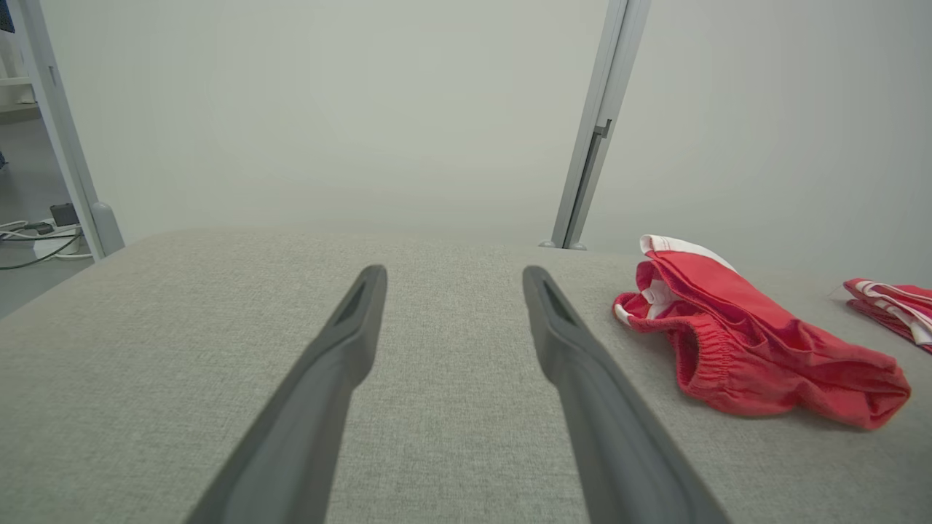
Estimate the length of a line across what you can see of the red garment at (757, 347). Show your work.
Physical span ≈ 7.8 cm
Opposite edges: (721, 409), (781, 308)
Apparent span = √((781 - 721)² + (409 - 308)²) = 117 px
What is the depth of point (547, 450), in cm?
20.6
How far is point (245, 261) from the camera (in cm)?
36.8
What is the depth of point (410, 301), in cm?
32.1
